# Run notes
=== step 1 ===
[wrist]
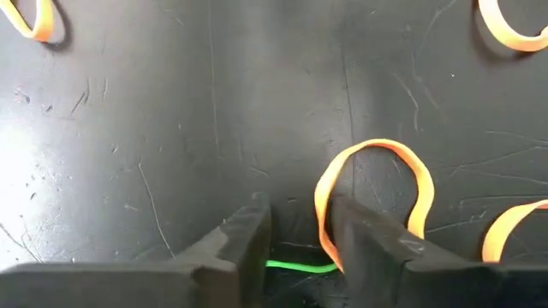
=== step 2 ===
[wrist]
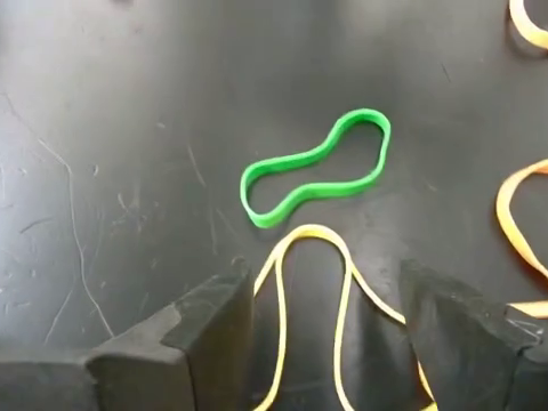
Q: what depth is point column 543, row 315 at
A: 12.6 cm
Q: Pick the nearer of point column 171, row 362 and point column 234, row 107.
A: point column 171, row 362
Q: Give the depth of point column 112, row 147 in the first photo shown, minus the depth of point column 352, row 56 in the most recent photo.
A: -4.8 cm
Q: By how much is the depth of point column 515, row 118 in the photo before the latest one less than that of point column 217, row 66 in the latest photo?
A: 6.5 cm
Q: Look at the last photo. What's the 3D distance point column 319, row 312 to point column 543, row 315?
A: 8.0 cm
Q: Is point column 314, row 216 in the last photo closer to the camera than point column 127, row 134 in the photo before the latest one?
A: no
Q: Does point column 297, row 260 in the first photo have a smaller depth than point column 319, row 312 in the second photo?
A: yes
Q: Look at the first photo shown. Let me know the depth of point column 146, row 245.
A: 11.8 cm
